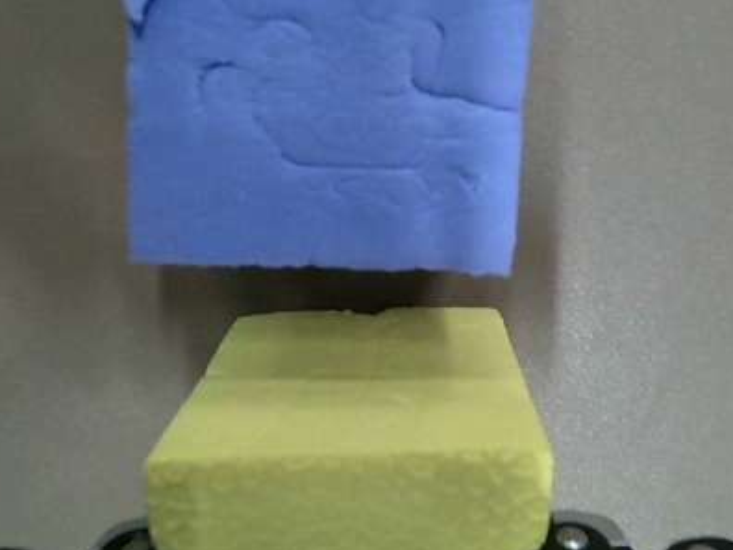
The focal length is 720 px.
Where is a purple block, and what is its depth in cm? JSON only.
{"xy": [330, 2], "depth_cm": 10.2}
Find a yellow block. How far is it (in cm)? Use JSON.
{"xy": [350, 469], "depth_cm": 10.4}
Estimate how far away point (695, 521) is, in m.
0.180
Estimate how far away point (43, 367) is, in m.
0.174
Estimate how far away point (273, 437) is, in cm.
10.9
